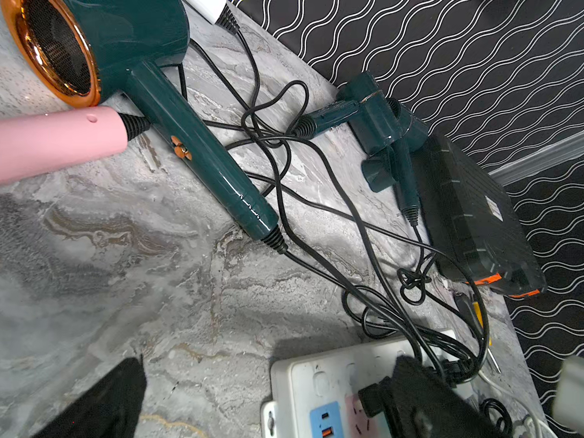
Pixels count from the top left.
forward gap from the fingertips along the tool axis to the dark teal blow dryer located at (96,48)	5.7 inches
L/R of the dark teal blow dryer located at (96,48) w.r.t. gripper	Left
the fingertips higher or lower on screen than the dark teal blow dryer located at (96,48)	Lower
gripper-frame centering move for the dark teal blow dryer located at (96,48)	Left 4.6 inches, up 4.2 inches
